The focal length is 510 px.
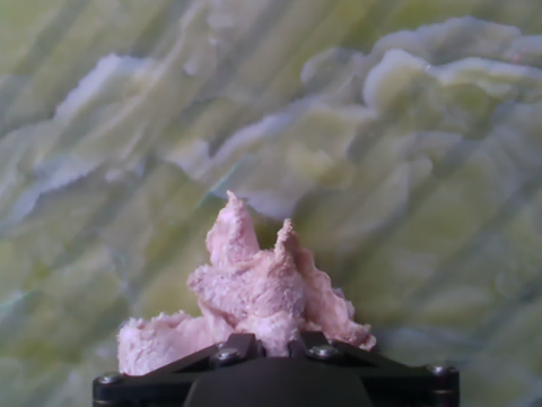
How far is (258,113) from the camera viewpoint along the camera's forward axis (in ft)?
0.881

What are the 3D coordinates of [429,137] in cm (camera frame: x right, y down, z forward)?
(8.3, -3.4, 26.3)

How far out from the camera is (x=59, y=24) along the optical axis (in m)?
0.269

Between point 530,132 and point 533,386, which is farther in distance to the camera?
point 533,386

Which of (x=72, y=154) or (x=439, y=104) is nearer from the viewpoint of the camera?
(x=439, y=104)

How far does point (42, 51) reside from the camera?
0.272 metres

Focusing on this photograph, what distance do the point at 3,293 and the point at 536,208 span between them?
298 mm

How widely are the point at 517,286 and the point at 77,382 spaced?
0.256 m

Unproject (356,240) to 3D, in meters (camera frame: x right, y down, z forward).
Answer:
(0.046, 0.020, 0.276)

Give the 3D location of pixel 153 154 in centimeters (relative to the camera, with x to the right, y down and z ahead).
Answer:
(-6.3, -2.6, 27.7)

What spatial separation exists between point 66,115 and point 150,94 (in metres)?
0.048

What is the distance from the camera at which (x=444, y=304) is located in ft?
0.914

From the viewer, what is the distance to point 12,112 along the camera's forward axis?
10.98 inches

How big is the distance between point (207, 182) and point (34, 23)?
0.121m

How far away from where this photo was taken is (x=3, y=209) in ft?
0.948

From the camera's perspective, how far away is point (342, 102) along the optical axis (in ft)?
0.866

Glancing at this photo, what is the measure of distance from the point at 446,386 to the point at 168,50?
214 millimetres

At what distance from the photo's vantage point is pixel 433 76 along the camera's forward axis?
0.846 feet

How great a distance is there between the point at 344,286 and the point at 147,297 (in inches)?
4.39

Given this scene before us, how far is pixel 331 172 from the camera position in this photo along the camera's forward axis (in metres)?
0.271
